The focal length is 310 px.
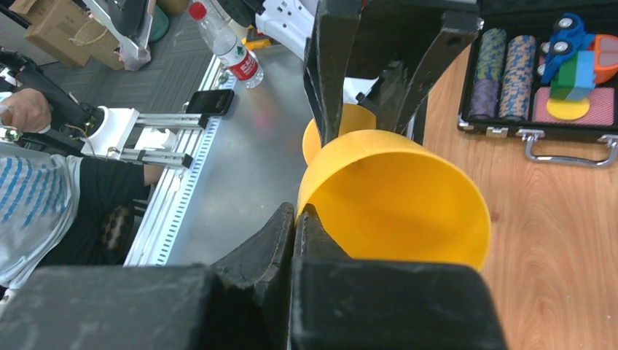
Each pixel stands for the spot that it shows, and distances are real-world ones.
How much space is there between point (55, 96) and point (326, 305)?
1.02 m

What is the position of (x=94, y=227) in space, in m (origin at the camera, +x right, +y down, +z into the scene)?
(-0.661, 0.168, 0.968)

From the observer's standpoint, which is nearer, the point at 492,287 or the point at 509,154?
the point at 492,287

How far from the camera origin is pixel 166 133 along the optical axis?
32.71 inches

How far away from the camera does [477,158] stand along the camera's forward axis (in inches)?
19.96

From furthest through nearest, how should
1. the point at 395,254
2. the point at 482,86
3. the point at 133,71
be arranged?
the point at 133,71, the point at 482,86, the point at 395,254

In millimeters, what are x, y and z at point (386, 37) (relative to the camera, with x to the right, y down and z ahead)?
(48, -81, 185)

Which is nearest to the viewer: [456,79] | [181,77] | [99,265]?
[456,79]

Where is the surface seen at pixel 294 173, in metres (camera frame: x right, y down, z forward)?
(-0.022, 0.000, 0.635)

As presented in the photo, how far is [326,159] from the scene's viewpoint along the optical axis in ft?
0.48

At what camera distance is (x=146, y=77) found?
256.4cm

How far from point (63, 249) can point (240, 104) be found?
0.68 meters

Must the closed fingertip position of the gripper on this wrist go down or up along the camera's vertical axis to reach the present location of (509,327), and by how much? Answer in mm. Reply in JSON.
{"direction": "down", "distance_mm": 185}

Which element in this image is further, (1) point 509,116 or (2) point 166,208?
(2) point 166,208

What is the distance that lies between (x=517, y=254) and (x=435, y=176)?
15.02 inches

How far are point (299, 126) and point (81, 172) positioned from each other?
0.74 metres

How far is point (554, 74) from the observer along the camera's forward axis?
18.18 inches

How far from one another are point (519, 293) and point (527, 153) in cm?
20.4

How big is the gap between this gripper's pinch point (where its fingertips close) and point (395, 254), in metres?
0.07

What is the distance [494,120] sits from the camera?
0.48 m

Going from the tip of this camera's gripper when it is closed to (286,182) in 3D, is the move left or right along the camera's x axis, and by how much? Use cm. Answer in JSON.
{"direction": "left", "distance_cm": 3.2}

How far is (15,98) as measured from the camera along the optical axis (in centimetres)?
73.7

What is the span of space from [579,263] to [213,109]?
0.76 metres

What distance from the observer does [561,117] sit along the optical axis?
1.496 feet

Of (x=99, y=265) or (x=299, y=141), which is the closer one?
(x=299, y=141)

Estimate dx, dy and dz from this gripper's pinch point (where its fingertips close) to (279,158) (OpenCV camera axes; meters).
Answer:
(-0.050, -0.049, 0.515)

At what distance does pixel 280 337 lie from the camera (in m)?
0.08
